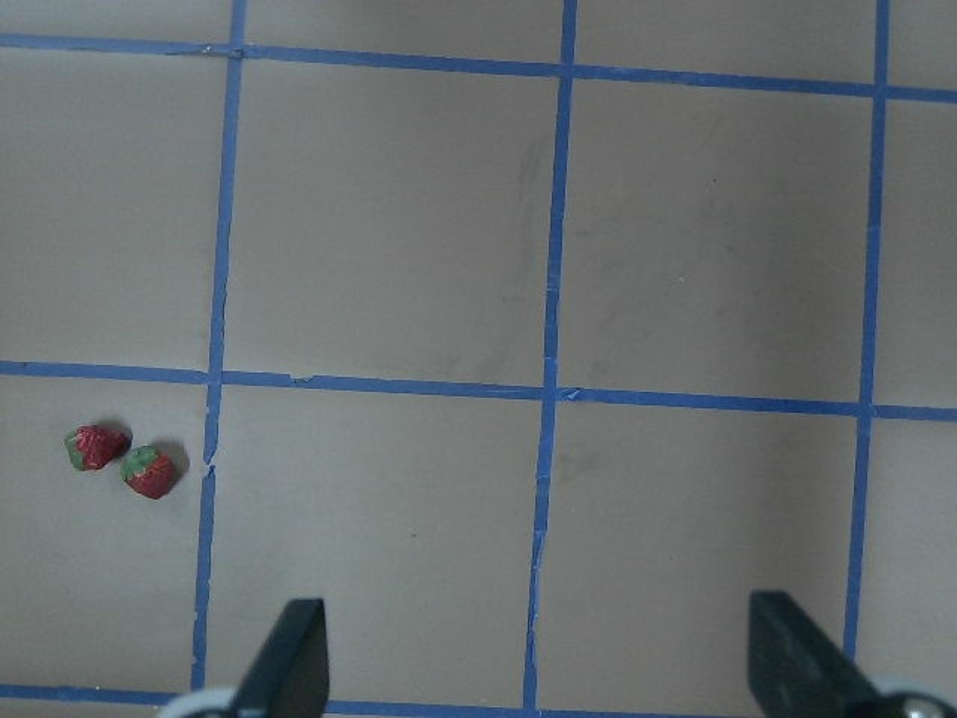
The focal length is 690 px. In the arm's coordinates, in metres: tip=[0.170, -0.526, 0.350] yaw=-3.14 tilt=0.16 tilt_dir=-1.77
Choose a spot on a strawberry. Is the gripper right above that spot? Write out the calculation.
Strawberry: pixel (94, 448)
Where the gripper would land: (487, 468)
Offset right in the image ≈ -0.274 m
Offset up in the image ≈ 0.021 m
Image right, in the arm's axes = (cos(yaw), sin(yaw)) = (cos(-3.14), sin(-3.14)) = (-1.000, -0.002)
Image up, in the arm's axes = (-sin(yaw), cos(yaw)) = (0.002, -1.000)
Move = offset right * image right + offset up * image up = -0.274 * (-1.000, -0.002) + 0.021 * (0.002, -1.000) = (0.274, -0.020) m
Target = tip + move = (0.170, -0.526) + (0.274, -0.020) = (0.444, -0.546) m
Distance to move = sqrt(0.274^2 + (-0.020)^2) = 0.275 m
Lined up (within 0.02 m)? 0.275 >= 0.02, so no
